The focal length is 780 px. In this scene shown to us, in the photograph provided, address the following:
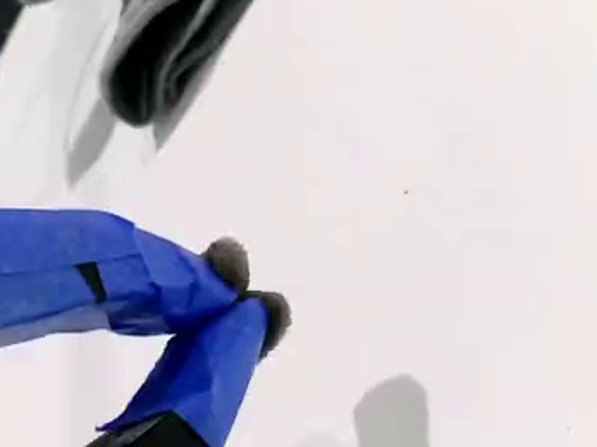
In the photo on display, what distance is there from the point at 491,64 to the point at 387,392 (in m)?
0.070

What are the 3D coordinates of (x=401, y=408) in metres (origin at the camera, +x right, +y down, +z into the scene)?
(0.020, 0.036, 0.150)

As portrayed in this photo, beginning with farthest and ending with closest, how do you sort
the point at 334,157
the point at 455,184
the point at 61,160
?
the point at 61,160, the point at 334,157, the point at 455,184

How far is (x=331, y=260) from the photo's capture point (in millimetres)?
183

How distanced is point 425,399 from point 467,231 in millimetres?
33

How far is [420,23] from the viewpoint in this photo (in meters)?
0.183

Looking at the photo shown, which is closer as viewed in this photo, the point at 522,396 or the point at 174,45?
the point at 522,396

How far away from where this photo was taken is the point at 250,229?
0.718 ft

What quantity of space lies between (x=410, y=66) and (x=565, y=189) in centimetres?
6.0

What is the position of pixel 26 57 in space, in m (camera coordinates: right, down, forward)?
(-0.187, -0.114, 0.542)

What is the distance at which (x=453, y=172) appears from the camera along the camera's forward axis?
158 mm

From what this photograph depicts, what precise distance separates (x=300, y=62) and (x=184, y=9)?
0.284ft

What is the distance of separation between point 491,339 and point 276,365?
67 mm

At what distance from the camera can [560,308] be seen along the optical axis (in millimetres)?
127

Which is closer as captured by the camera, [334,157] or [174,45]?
[334,157]

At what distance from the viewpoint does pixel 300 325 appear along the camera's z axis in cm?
18.5

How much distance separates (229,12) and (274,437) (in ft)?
0.516

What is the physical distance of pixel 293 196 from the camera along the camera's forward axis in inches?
8.08

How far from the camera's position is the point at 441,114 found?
0.167 metres

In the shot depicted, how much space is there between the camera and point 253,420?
7.41 inches

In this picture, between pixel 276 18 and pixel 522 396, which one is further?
pixel 276 18

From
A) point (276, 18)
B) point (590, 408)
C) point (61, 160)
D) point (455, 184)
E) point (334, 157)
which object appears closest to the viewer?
point (590, 408)

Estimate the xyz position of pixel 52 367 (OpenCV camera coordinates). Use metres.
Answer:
(-0.096, 0.056, 0.304)
